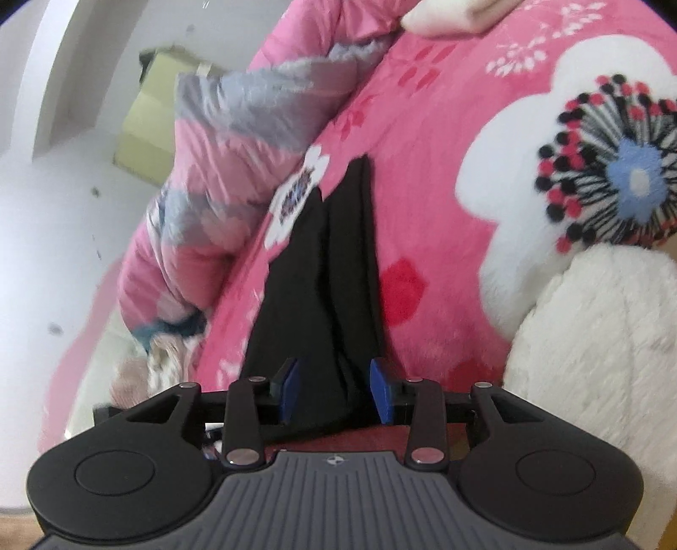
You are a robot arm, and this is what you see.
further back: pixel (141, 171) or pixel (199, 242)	pixel (141, 171)
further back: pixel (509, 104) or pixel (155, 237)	pixel (155, 237)
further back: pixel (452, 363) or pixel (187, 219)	pixel (187, 219)
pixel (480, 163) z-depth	18 cm
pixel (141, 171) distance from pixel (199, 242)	220 cm
